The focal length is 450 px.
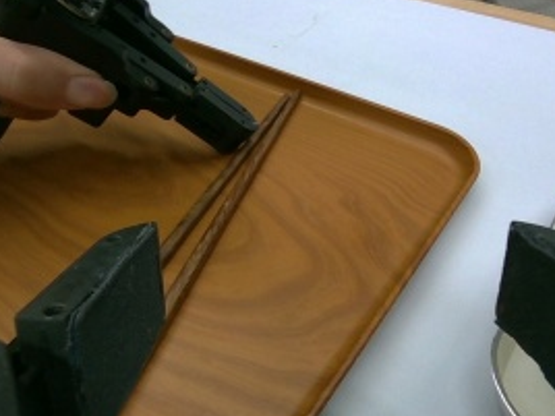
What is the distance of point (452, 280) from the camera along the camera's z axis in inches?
7.68

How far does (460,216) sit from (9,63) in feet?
0.694

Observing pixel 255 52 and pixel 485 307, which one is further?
pixel 255 52

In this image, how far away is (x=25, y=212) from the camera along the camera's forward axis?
0.756 feet

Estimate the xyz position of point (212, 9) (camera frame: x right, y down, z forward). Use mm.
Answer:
(-61, -189, 433)

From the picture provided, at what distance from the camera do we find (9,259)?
0.207 m

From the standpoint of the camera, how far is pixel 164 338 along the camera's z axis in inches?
6.91

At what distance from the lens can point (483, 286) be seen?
19.2 cm

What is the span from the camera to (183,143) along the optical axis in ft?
0.886

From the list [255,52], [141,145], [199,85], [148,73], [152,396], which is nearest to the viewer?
[152,396]

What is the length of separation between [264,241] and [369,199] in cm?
6.0

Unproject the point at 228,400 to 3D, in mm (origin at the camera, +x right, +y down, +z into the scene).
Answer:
(-17, 68, 157)

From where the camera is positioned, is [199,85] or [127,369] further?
[199,85]

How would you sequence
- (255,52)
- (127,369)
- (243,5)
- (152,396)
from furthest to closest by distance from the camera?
(243,5) > (255,52) > (152,396) > (127,369)

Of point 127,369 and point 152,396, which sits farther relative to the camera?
point 152,396

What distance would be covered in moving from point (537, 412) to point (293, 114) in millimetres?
208

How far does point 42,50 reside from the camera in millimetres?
186

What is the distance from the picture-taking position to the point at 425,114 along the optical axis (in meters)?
0.293

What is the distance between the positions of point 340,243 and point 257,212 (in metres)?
0.045

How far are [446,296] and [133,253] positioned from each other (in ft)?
0.483

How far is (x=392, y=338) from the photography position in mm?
175

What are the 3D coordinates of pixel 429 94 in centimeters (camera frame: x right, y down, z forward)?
(10.6, -7.9, 31.1)

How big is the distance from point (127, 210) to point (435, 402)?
0.166 m
